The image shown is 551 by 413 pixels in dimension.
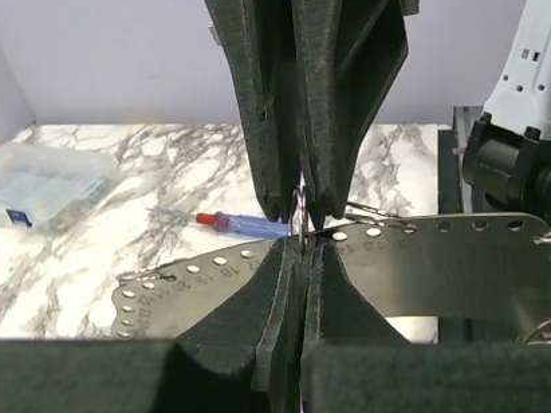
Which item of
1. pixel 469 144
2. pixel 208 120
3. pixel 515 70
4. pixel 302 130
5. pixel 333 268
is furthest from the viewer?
pixel 208 120

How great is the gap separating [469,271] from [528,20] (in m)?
0.35

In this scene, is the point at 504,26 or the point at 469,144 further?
the point at 504,26

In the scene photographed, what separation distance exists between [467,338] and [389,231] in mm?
357

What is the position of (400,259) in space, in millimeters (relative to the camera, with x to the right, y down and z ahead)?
(38, 16, 159)

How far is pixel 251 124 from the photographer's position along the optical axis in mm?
142

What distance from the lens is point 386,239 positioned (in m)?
0.16

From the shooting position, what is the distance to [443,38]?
2.375 feet

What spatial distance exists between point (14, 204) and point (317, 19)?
64.8 cm

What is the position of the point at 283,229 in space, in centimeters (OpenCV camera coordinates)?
(1.0, 2.6, 60.7)

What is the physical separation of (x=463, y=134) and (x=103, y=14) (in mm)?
581

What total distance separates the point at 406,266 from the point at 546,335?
2.09 inches

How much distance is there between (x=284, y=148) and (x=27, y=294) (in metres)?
0.54

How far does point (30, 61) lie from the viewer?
0.92 m

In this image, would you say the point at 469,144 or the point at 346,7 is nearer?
the point at 346,7

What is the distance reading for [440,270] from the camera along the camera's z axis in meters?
0.16

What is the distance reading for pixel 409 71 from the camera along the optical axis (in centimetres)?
76.6

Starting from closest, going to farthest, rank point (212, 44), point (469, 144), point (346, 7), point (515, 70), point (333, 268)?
point (333, 268) → point (346, 7) → point (515, 70) → point (469, 144) → point (212, 44)

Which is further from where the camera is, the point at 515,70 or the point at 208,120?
the point at 208,120

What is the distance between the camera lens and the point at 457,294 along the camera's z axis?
162 millimetres

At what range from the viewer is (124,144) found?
86.1 cm

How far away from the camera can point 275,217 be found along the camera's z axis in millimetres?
151

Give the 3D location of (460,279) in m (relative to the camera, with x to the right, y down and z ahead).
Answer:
(0.058, 0.023, 0.160)
